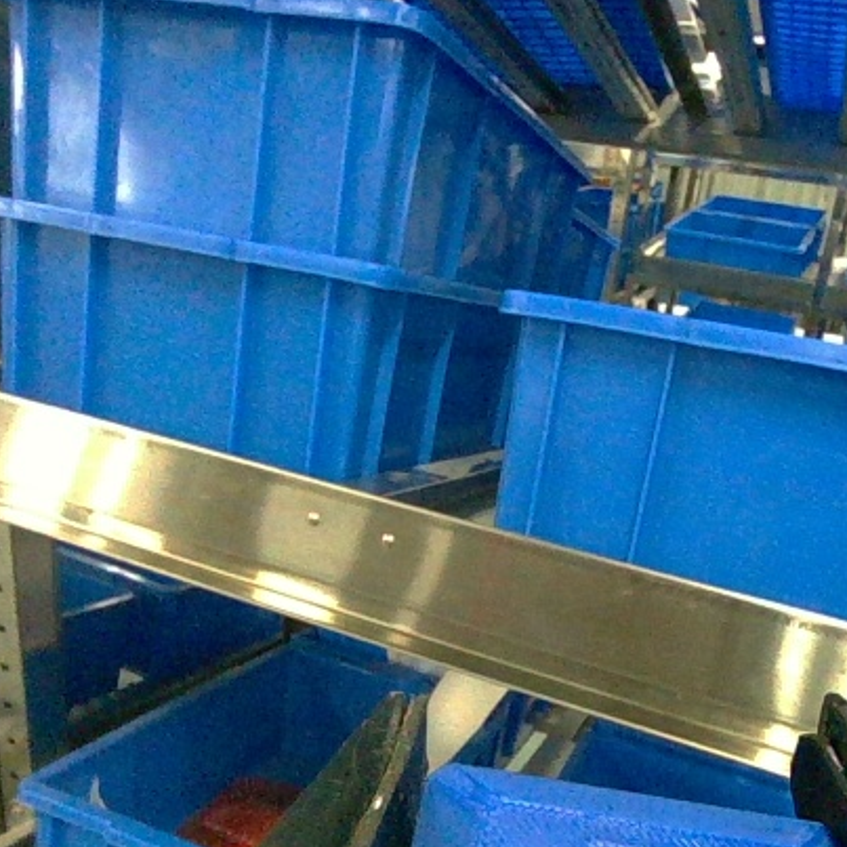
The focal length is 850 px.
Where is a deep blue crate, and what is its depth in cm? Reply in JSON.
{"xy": [316, 125], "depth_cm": 57.5}
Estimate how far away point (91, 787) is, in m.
0.90
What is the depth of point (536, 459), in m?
0.54
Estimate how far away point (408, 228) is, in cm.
60.5
